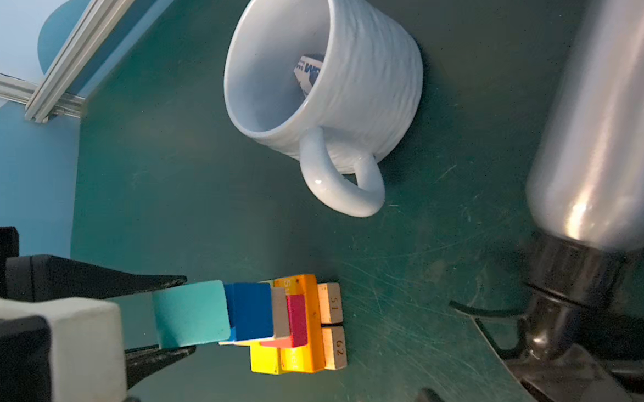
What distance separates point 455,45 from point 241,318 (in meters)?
0.194

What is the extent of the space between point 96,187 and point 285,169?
1.546ft

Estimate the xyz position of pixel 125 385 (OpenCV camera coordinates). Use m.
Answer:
(-0.060, 0.052, 0.104)

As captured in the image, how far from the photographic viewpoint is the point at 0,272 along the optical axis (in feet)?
0.480

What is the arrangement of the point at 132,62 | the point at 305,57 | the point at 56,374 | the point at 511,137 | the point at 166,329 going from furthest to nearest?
the point at 132,62 → the point at 305,57 → the point at 511,137 → the point at 166,329 → the point at 56,374

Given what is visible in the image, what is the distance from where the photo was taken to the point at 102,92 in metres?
0.638

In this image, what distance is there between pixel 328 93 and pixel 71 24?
560 mm

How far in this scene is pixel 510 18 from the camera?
0.216 metres

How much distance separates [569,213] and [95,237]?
645mm

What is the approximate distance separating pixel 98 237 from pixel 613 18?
0.650 metres

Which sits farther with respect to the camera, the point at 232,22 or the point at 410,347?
the point at 232,22

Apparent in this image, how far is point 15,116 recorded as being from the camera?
0.642 m

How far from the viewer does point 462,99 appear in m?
0.227

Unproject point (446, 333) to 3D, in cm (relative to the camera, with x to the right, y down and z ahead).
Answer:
(6.6, 6.9, 21.7)

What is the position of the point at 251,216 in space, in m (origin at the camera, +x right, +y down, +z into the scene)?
(-0.066, 0.013, 0.331)

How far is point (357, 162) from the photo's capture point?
232 millimetres

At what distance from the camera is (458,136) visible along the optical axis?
226 millimetres

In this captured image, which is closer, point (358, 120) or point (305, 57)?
point (358, 120)

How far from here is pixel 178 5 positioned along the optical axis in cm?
47.5

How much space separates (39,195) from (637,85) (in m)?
0.835

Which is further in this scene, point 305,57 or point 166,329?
point 305,57

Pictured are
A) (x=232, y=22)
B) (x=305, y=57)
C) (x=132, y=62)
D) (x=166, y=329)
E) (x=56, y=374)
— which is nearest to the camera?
(x=56, y=374)

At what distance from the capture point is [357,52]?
0.191m
